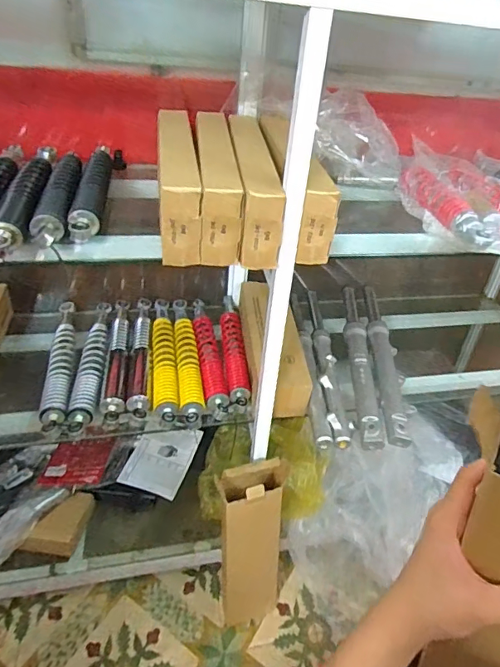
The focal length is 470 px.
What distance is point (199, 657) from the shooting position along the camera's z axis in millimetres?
1053

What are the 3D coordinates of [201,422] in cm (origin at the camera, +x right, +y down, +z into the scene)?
(-8.5, 15.4, 87.2)

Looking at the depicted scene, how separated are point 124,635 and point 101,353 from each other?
59.6 centimetres

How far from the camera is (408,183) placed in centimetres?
86.1

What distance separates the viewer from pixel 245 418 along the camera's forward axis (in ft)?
3.019

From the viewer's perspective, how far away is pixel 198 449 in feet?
4.117

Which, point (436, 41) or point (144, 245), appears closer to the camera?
point (144, 245)

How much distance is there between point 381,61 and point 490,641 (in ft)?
3.261

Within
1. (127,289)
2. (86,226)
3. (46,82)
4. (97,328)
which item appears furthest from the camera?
(127,289)

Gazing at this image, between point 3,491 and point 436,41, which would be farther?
point 3,491

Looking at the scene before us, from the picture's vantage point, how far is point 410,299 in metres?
1.240

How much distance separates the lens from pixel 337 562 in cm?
113.9

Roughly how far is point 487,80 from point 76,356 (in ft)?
3.582

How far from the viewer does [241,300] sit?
1.113m

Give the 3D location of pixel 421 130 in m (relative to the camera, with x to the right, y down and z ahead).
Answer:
(0.409, -0.483, 1.041)

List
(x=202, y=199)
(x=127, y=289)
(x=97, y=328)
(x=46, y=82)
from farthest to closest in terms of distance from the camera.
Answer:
(x=127, y=289), (x=97, y=328), (x=46, y=82), (x=202, y=199)

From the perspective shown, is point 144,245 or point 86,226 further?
point 144,245

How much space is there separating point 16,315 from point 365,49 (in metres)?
0.958

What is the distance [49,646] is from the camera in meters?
1.062

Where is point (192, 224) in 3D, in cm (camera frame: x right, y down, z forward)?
(-7.4, -14.4, 60.8)

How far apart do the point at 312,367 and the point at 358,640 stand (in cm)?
63.2

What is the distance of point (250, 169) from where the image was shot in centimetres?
65.6

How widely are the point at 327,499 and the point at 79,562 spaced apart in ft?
1.769
